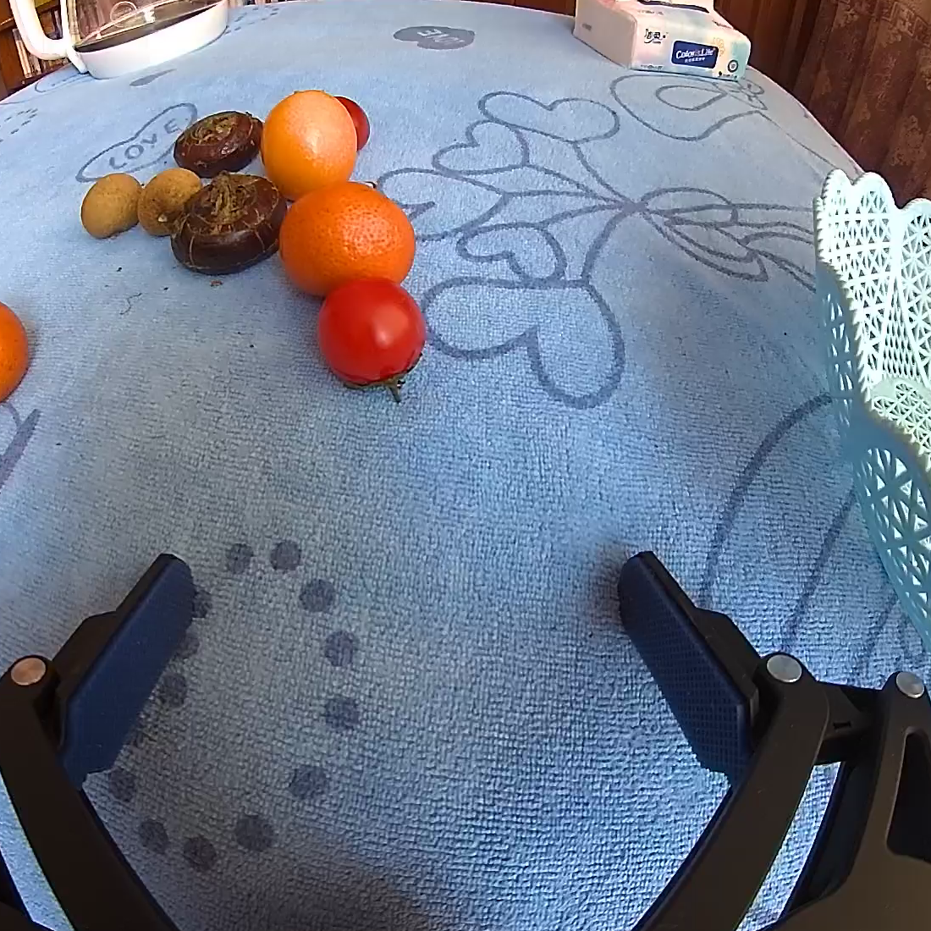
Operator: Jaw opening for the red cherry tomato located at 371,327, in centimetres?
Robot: 2.7 cm
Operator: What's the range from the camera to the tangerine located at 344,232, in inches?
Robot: Maybe 5.2 in.
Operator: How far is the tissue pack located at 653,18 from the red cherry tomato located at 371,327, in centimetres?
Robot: They're about 35.8 cm apart.
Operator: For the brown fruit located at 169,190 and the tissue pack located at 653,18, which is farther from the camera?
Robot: The tissue pack lies farther out.
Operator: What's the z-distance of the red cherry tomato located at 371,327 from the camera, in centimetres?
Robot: Roughly 12.3 cm.
